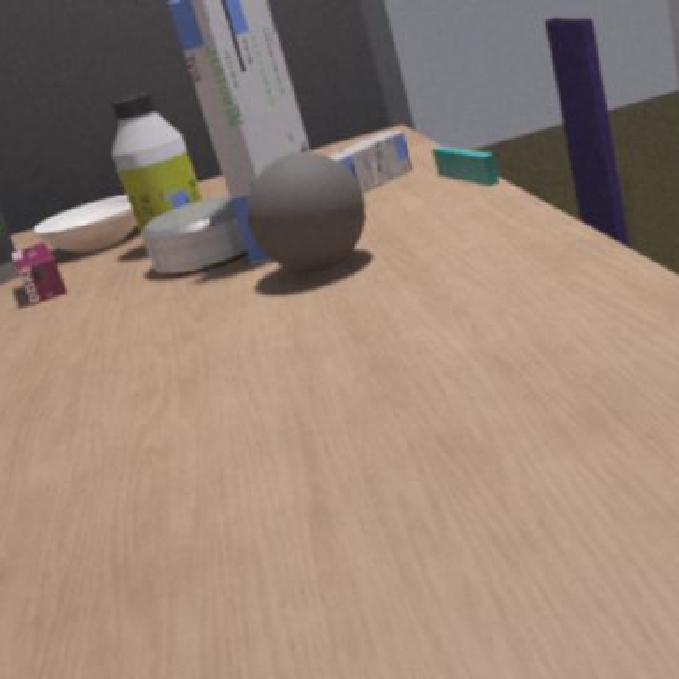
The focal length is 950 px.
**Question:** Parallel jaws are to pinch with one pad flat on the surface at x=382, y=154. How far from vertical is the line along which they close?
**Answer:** 90 deg

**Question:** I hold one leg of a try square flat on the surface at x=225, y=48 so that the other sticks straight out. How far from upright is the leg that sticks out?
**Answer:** 89 deg

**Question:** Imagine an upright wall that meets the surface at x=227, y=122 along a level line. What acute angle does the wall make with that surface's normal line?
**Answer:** 90 deg

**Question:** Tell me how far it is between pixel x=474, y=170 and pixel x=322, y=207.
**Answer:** 18.7 centimetres

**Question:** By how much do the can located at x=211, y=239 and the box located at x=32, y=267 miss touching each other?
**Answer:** 6.8 centimetres

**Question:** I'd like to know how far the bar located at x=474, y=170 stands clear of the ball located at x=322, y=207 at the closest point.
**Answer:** 12.4 centimetres

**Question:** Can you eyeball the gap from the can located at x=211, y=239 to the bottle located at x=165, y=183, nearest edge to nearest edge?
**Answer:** 0.7 centimetres

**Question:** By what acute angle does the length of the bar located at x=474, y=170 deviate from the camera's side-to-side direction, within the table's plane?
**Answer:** 68 deg

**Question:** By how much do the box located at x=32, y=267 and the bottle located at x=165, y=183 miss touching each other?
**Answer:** 6.9 centimetres

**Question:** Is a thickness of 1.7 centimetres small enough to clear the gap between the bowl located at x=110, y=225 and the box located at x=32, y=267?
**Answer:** Yes

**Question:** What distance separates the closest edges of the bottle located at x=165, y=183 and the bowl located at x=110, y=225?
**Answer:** 4.1 centimetres

